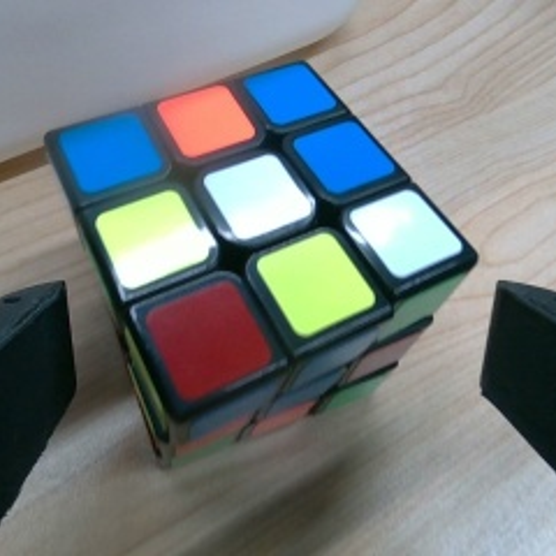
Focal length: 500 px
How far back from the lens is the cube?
8.1 centimetres.

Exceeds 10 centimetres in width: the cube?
No.

